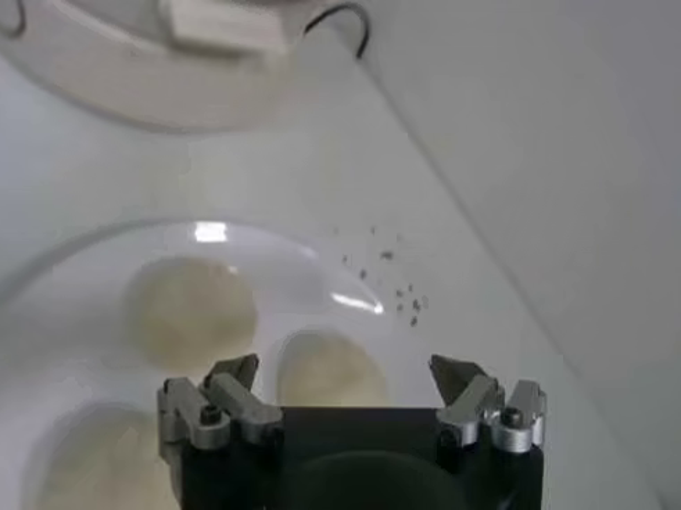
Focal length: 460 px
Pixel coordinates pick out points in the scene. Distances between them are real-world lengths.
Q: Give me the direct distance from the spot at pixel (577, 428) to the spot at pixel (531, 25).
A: 400 mm
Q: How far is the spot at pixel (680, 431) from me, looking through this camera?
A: 433 mm
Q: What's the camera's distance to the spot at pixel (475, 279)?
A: 501 mm
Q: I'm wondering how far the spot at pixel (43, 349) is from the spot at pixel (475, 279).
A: 400 mm
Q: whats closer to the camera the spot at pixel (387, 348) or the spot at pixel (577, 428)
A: the spot at pixel (387, 348)
